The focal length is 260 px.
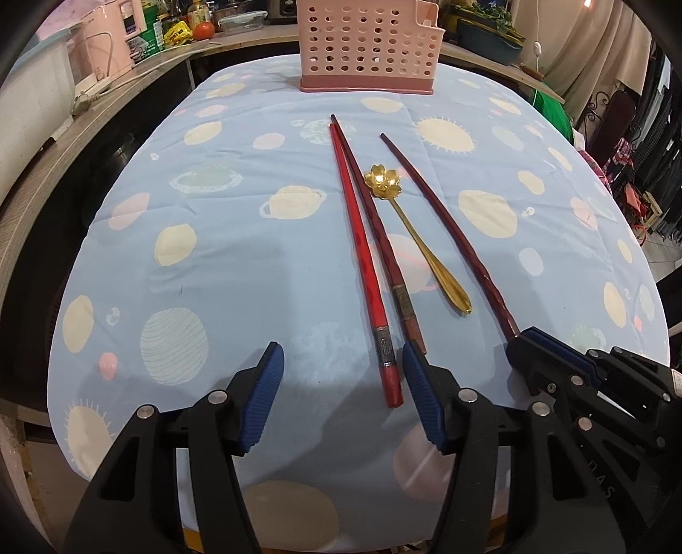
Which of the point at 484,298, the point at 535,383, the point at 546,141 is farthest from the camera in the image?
the point at 546,141

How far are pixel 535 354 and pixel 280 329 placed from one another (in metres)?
0.135

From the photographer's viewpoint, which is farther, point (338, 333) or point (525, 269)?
point (525, 269)

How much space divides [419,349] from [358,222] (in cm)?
8.9

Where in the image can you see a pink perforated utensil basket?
[366, 43]

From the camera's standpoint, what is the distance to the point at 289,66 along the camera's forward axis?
34.7 cm

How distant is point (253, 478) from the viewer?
93mm

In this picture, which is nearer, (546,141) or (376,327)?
(376,327)

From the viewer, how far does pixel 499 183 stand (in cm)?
19.7

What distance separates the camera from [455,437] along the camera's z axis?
0.198 feet

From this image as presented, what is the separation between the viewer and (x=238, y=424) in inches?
2.61

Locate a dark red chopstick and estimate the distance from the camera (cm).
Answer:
[375,230], 16.0 cm

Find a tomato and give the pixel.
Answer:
(203, 30)

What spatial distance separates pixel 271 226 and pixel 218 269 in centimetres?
4.4

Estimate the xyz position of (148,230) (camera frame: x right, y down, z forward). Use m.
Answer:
(-0.149, -0.036, 0.160)

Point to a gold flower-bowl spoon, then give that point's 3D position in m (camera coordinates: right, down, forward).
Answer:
(413, 230), at (0.047, -0.030, 0.164)

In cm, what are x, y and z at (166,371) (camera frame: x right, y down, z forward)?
(-9.7, 5.3, 11.5)

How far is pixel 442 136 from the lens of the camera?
8.93 inches

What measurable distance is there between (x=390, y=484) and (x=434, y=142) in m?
0.268

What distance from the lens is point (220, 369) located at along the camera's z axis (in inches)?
4.67

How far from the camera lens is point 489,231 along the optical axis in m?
0.168

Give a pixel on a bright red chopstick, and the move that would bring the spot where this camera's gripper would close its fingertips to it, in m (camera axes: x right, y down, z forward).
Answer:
(362, 252), offset (0.013, -0.049, 0.021)
